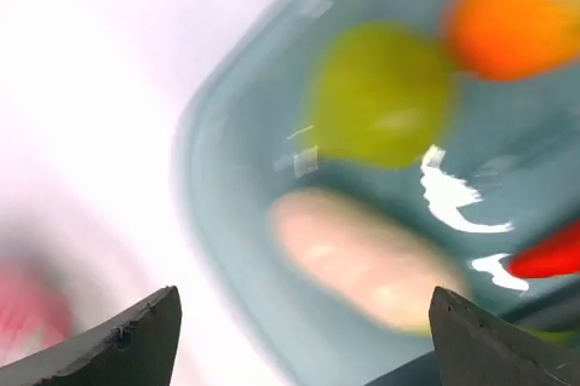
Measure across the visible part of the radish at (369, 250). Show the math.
Real span ~ 5.6 cm
Edge pixels: (340, 297), (389, 221)
Span in pixels = sqrt((389 - 340)**2 + (297 - 221)**2) = 90 px
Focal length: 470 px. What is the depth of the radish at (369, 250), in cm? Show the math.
Depth = focal length * real span / span in pixels = 470 * 5.6 / 90 = 29.2 cm
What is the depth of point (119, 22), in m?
0.343
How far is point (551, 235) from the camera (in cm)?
28.2
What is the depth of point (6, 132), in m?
0.419
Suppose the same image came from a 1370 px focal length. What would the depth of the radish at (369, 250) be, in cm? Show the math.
Depth = focal length * real span / span in pixels = 1370 * 5.6 / 90 = 85.2 cm
